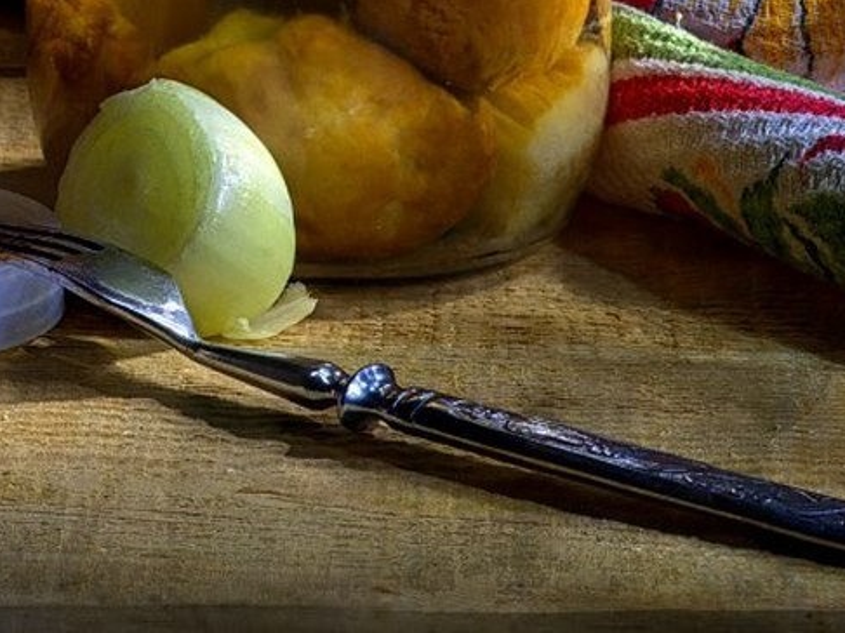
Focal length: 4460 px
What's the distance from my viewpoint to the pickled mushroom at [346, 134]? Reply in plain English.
Maybe 659 mm.
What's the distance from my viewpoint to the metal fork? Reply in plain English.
Maybe 619 mm.
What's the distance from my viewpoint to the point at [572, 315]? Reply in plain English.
Maybe 675 mm.
